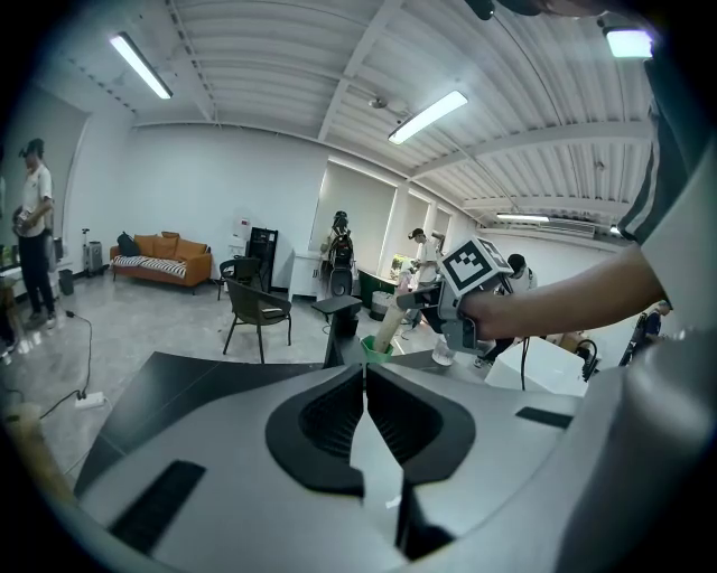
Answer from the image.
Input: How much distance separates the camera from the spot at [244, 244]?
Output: Around 2177 millimeters.
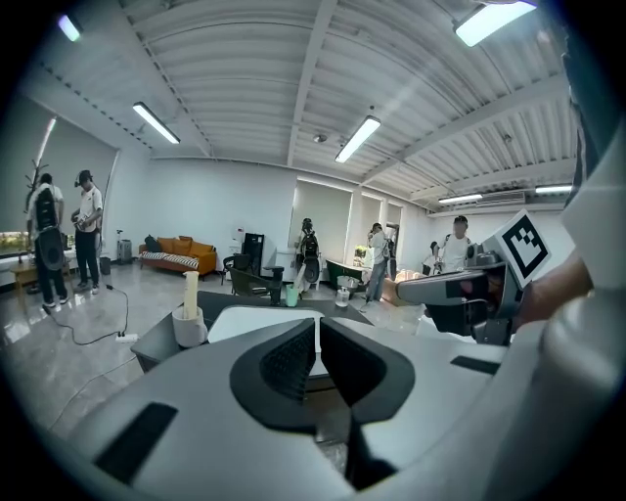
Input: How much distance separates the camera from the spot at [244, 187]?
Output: Around 3081 millimeters.
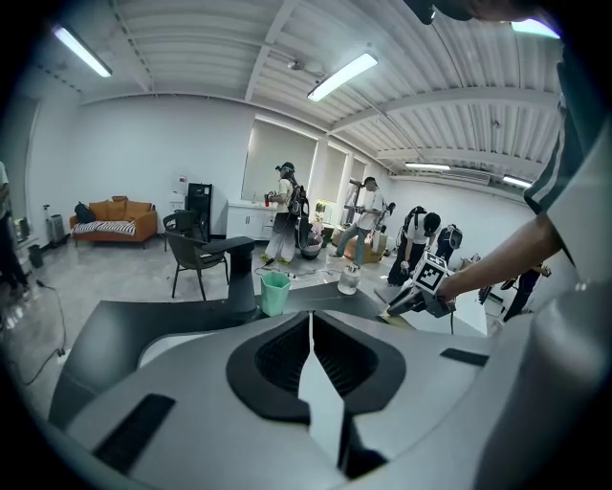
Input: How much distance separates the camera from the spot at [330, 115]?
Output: Around 2429 millimeters.
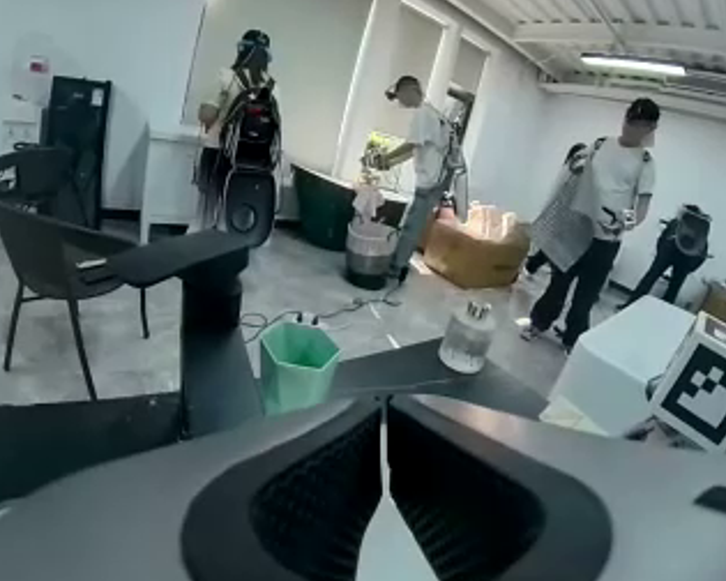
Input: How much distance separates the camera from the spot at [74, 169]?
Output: Around 1815 millimeters.
